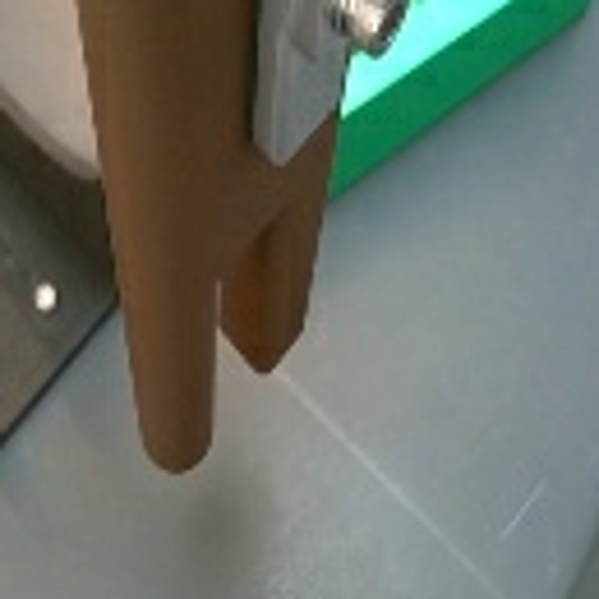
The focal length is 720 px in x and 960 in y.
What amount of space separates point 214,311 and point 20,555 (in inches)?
6.82

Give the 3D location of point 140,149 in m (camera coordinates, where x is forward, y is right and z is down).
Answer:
(0.127, -0.029, -0.020)

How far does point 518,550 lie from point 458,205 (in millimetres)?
134

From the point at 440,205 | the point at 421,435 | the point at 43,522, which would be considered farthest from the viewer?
the point at 440,205

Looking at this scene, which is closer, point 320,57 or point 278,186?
point 320,57

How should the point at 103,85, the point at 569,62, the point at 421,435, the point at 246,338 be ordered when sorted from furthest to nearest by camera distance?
the point at 569,62 > the point at 421,435 > the point at 246,338 > the point at 103,85

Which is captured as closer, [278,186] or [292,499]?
[278,186]

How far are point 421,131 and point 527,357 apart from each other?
0.354ft

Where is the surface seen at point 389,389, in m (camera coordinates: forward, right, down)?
(0.343, 0.040, 0.030)

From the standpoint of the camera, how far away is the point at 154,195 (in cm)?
13.5

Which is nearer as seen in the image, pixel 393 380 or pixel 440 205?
pixel 393 380

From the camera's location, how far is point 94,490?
310 mm

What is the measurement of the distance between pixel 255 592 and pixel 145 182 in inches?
7.88

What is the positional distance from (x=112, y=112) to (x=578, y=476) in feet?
0.899

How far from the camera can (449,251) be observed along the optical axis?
14.83 inches

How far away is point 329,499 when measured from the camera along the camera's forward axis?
32.0cm

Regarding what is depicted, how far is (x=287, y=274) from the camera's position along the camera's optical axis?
20.0cm

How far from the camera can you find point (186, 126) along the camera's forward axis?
126mm

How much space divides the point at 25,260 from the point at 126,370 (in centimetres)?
6.7

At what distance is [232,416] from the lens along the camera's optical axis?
12.98 inches

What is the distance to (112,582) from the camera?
0.296 metres

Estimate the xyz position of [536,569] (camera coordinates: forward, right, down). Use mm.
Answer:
(319, 96, 82)

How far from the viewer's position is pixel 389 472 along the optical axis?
328mm
